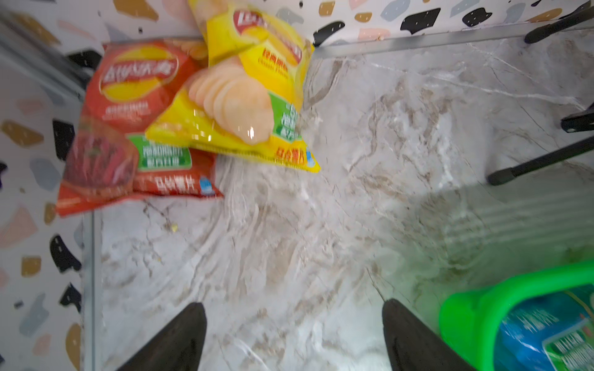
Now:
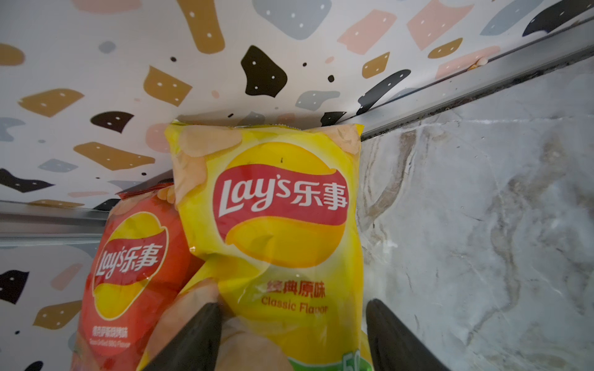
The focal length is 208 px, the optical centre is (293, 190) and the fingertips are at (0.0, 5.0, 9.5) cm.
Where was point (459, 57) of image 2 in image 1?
[370, 28]
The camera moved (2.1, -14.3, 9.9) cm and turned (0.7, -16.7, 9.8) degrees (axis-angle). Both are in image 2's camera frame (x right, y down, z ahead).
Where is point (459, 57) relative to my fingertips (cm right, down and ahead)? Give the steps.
Same point in image 1: (370, 28)
Lens distortion: small, but non-square pixels can throw off triangulation
Depth ~ 17.1 cm
Right of the camera ~ 13.6 cm
Down from the camera ~ -10.3 cm
From the fingertips = (right, down, depth) - fingertips = (13.6, -10.3, 17.1) - (0.0, 5.0, 9.5) = (13.6, -15.3, 7.6) cm
Would closing now pinch that exact spot? no
